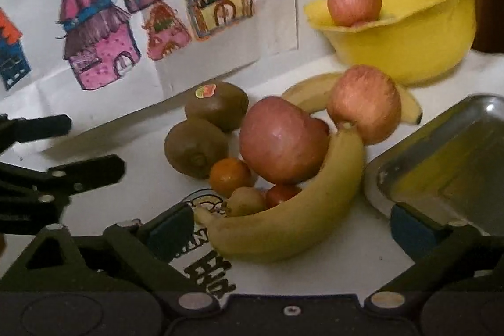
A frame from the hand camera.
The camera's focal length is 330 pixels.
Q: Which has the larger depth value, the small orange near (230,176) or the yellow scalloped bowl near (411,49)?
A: yellow scalloped bowl
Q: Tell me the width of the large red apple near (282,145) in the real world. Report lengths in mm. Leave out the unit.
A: 66
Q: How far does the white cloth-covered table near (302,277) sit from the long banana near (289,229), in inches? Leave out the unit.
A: 1.3
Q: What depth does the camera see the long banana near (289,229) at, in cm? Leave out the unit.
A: 19.5
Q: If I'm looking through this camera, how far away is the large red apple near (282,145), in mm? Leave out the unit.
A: 226
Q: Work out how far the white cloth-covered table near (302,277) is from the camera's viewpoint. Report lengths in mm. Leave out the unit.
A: 193
